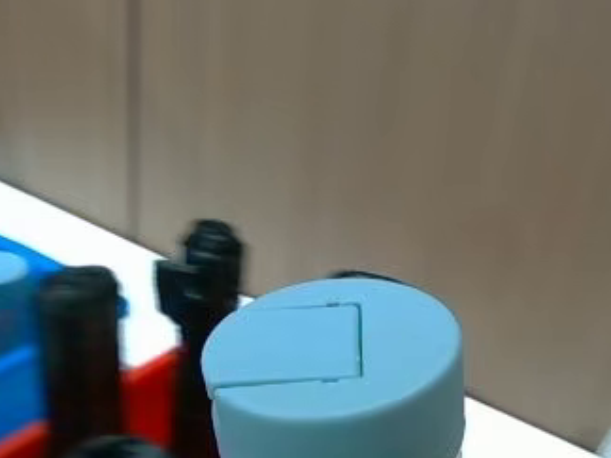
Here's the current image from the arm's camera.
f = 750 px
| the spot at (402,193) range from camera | 0.560 m. |
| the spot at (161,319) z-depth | 0.629 m. |
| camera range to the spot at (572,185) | 0.484 m. |
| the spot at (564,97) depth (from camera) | 0.472 m. |
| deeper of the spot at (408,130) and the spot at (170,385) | The spot at (408,130). |
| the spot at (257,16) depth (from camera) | 0.589 m. |
